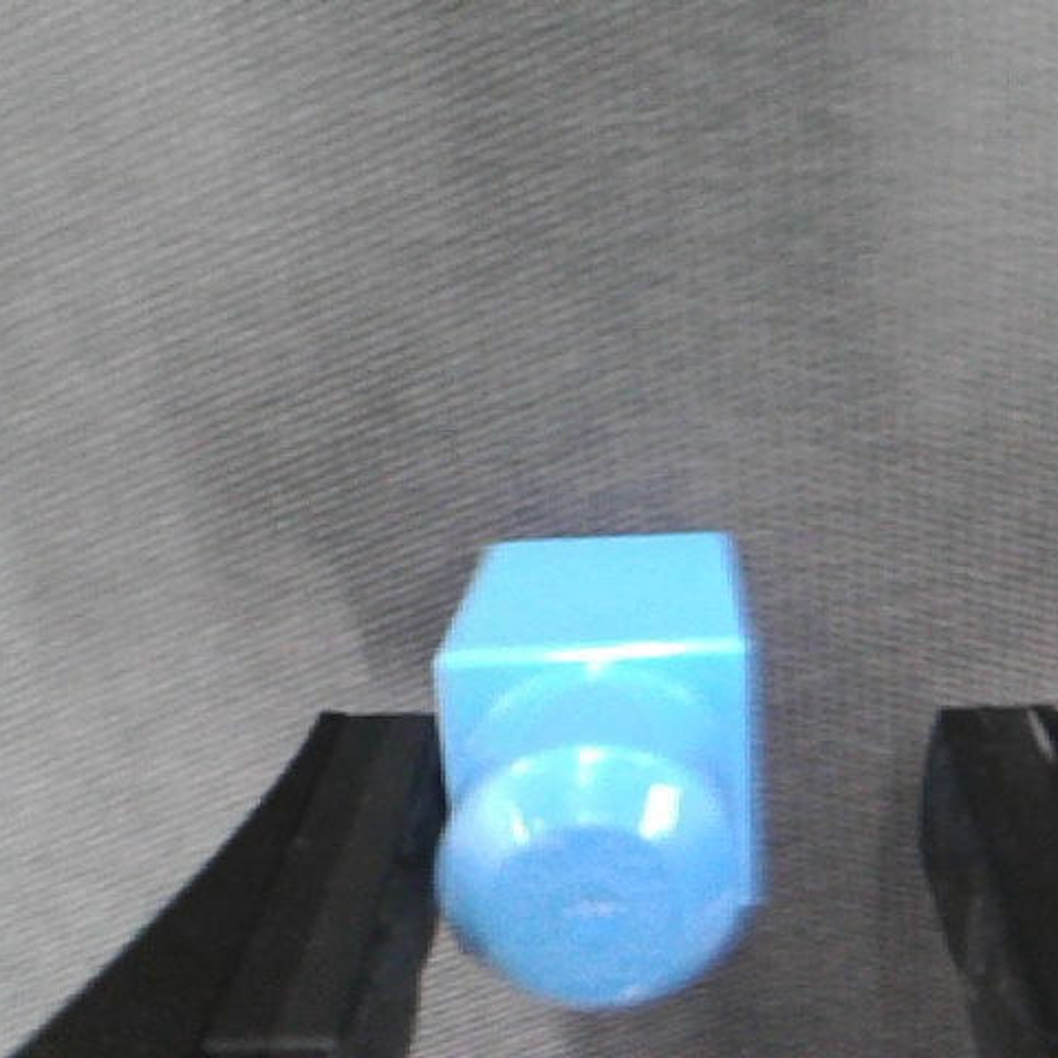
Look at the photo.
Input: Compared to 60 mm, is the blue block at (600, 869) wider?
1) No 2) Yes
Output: 1
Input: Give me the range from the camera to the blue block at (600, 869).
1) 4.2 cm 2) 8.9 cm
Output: 2
